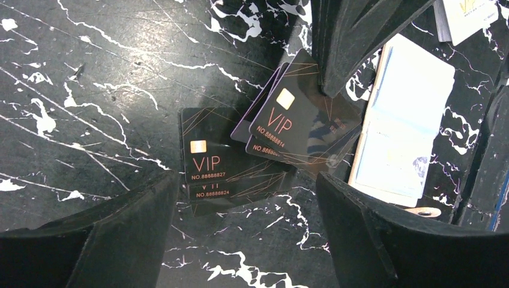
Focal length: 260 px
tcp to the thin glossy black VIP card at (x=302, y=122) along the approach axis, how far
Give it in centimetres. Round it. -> 3 centimetres.
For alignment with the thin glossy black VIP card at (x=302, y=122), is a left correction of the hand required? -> No.
